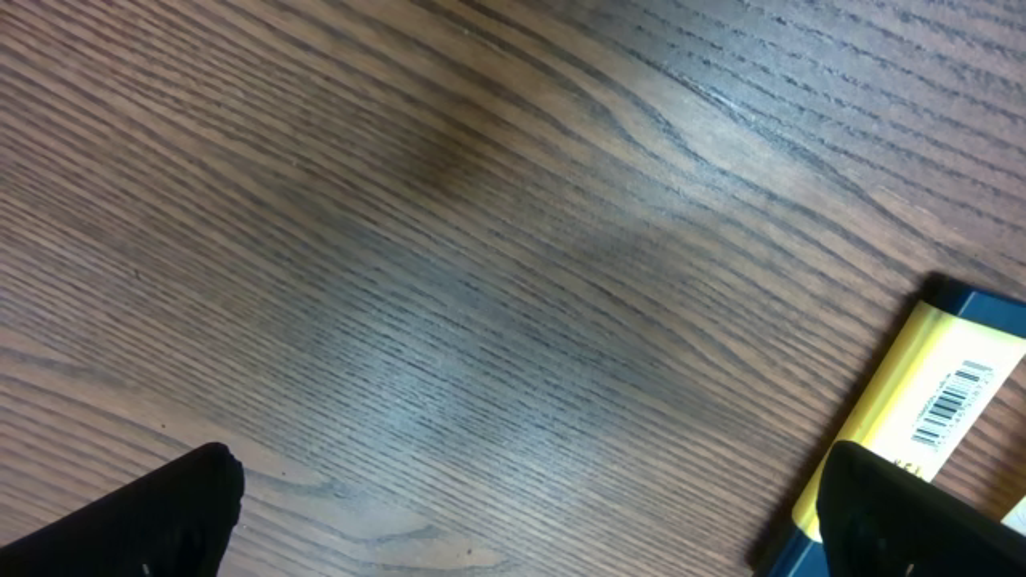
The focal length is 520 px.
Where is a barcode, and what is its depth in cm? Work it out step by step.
Location: (953, 399)
Edge pixels: (922, 442), (978, 364)
Size in the image = sqrt((978 - 922)**2 + (442 - 364)**2) = 96 px
Physical size ~ 2.5 cm
Distance = focal length * physical size / size in the image = 520 * 2.5 / 96 = 13.5 cm
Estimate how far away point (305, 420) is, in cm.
17.4
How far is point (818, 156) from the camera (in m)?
0.131
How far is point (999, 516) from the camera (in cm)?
16.0
